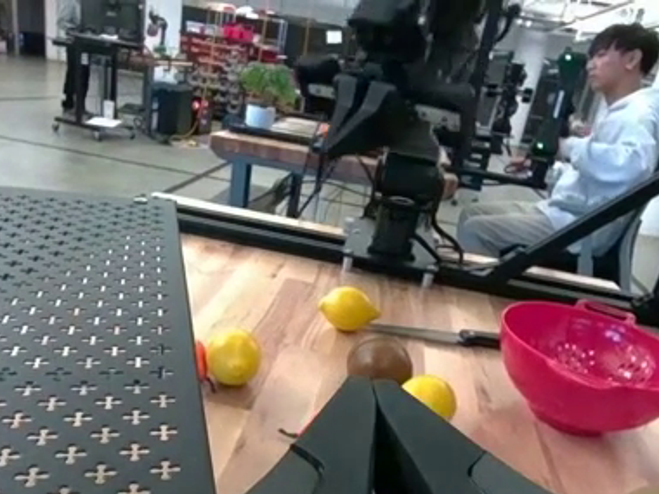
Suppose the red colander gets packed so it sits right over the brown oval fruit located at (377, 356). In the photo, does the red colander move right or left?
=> left
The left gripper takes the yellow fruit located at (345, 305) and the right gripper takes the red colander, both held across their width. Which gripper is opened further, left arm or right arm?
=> right arm
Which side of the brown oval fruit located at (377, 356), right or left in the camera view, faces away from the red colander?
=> left
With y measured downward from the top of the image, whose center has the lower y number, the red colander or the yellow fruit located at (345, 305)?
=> the yellow fruit
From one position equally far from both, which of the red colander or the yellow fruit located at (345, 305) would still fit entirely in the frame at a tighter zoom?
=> the yellow fruit
